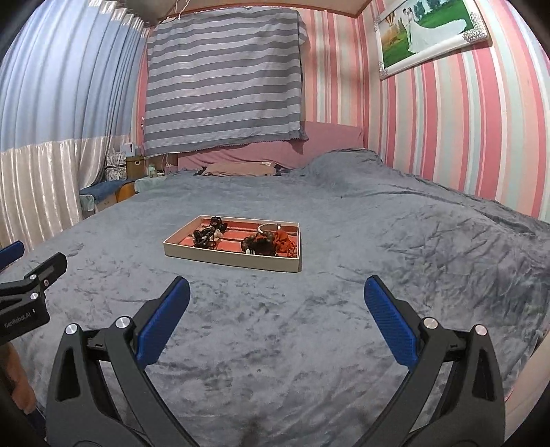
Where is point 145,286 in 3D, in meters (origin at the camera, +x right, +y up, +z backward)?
(-0.261, -0.136, -0.358)

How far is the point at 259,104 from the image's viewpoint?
1916 millimetres

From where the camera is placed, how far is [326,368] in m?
0.222

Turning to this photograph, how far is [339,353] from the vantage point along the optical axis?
0.244 metres

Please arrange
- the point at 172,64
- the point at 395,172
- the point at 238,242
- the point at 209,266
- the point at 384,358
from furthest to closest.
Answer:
the point at 172,64 → the point at 395,172 → the point at 238,242 → the point at 209,266 → the point at 384,358

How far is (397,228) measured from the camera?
55.9cm

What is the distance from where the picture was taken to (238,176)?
177.4cm

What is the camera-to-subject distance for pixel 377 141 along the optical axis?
6.022ft

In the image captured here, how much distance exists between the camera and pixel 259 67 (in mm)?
1773

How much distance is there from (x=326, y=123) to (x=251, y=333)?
7.303 ft

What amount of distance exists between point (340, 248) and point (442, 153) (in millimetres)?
1105

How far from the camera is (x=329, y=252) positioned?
0.527 meters

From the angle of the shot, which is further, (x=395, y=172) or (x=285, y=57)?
(x=285, y=57)

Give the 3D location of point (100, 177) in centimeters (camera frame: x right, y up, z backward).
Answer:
(-190.1, 44.7, -170.5)

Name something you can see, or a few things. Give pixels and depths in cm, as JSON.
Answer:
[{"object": "tray", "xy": [234, 257], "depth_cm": 45.7}]

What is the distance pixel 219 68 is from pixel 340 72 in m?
1.344

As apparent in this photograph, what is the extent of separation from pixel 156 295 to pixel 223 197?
780 mm

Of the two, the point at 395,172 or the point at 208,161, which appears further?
the point at 208,161
